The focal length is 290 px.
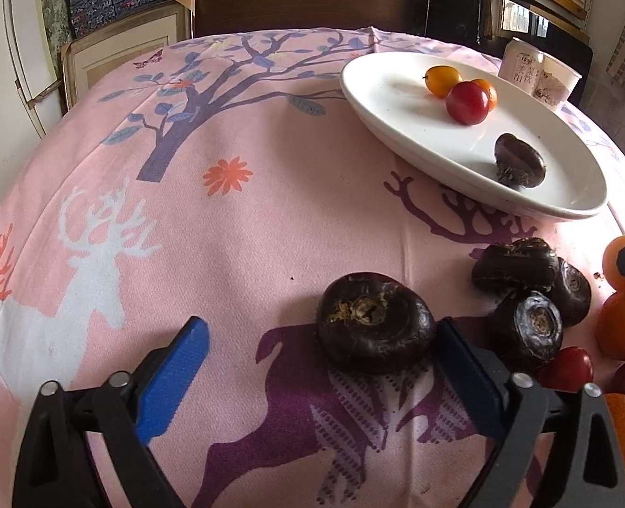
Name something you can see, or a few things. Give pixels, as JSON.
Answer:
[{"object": "dark water chestnut", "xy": [373, 319]}]

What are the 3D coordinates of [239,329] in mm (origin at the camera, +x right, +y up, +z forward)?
(-31, -32, 117)

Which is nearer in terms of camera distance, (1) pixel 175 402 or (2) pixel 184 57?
(1) pixel 175 402

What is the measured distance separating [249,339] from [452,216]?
129 mm

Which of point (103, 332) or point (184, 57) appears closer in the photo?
point (103, 332)

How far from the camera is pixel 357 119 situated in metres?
0.21

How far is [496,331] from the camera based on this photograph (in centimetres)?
10.3

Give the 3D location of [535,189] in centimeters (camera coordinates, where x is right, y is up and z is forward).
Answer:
(16.9, 4.7, 16.4)

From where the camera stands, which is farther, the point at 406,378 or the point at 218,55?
the point at 218,55

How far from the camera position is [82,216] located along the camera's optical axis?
0.487ft

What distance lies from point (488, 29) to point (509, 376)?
2781 mm

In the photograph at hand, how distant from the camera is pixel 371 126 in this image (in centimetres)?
16.1

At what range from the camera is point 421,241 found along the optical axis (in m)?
0.14

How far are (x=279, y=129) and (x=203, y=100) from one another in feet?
0.35

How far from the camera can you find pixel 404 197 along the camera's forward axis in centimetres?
16.1

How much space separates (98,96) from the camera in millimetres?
268

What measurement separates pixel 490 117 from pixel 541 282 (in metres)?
0.22

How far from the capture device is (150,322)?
11.6 cm
